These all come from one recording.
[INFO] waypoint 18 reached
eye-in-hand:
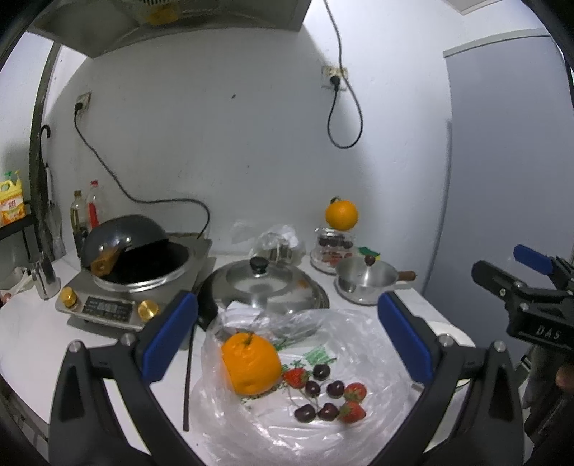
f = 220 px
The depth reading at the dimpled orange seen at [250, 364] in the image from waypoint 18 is 242 mm.
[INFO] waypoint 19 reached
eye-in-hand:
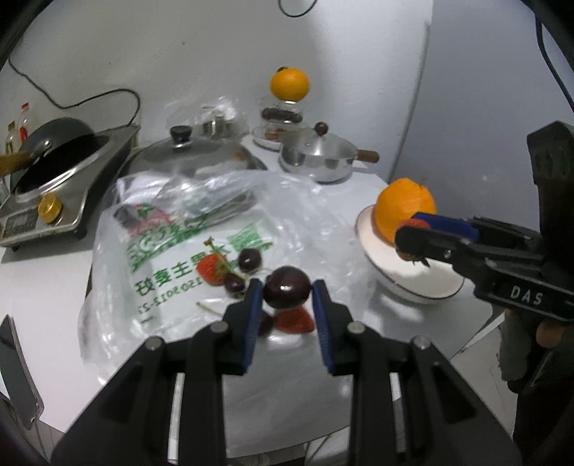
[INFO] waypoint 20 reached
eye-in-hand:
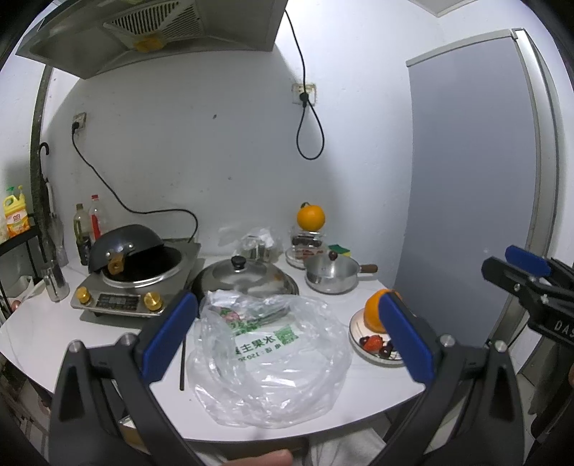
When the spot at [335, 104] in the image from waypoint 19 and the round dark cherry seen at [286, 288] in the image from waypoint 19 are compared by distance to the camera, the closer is the round dark cherry seen at [286, 288] in the image from waypoint 19.
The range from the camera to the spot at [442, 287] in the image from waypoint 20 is 546 mm.
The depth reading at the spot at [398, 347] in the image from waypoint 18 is 82 mm.
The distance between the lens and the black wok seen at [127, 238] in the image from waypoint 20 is 527 mm.
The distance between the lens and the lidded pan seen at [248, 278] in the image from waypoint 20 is 557 mm.
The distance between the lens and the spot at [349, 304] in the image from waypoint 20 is 556 mm.
